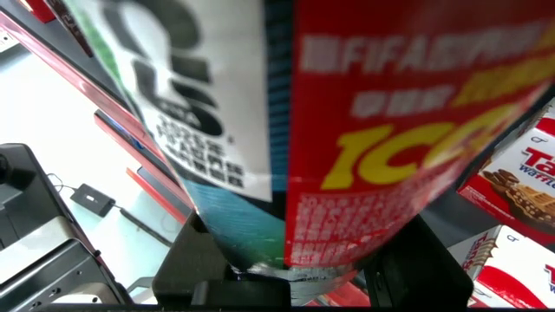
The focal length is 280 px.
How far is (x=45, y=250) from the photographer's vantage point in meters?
0.360

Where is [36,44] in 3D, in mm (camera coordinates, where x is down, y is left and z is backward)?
(-201, 429, -501)

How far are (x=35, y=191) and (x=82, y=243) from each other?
11.8cm

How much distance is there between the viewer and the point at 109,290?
0.355 m

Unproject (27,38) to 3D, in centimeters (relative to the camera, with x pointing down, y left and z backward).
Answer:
(-21.7, 45.7, -51.3)

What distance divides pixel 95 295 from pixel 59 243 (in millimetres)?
88

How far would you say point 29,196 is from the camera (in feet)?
1.327

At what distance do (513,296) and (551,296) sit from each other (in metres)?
0.017

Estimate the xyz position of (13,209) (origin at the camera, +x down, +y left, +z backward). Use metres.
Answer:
(0.074, 0.368, -0.391)

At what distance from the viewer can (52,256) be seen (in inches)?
14.15

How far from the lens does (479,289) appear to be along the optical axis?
0.146 metres

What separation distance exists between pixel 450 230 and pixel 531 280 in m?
0.130

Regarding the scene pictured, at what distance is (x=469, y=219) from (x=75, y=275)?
0.463 m

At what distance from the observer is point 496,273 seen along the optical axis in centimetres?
14.4

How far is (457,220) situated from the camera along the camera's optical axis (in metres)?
0.269

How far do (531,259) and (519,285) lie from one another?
0.054ft

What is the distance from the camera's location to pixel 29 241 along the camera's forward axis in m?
0.366

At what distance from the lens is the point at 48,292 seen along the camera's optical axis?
348 mm
